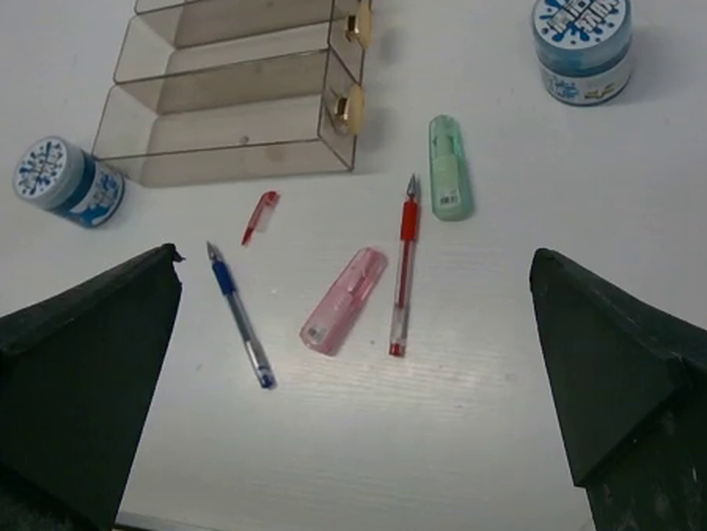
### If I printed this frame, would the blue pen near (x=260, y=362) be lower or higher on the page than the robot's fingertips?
lower

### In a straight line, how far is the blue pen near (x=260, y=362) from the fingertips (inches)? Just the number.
13.6

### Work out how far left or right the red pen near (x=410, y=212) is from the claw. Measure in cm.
3.0 right

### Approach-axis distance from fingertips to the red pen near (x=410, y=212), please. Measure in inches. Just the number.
7.9

